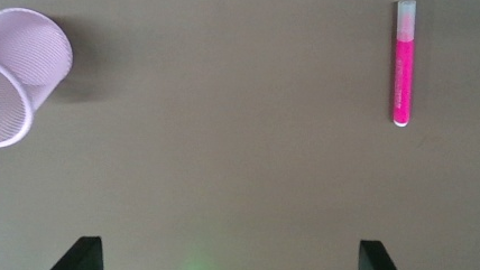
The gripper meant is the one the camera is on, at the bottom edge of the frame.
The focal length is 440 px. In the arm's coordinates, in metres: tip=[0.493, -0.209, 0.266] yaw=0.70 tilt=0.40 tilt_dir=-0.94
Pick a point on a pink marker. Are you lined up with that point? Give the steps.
Pink marker: at (405, 7)
Spot straight below the gripper: (253, 32)
Gap right in the picture ≈ 0.136 m
Gap up in the picture ≈ 0.024 m
Picture right, in the arm's axes = (cos(yaw), sin(yaw)) = (cos(0.70), sin(0.70)) = (0.765, 0.644)
Picture up, in the arm's axes = (-sin(yaw), cos(yaw)) = (-0.644, 0.765)
Move = gap right · picture right + gap up · picture up = 0.136 · (0.765, 0.644) + 0.024 · (-0.644, 0.765) = (0.089, 0.106) m
Goal = tip + move = (0.493, -0.209) + (0.089, 0.106) = (0.582, -0.103) m
Distance to move = √(0.089² + 0.106²) = 0.138 m
Lined up (within 0.02 m)? 0.138 ≥ 0.02, so no
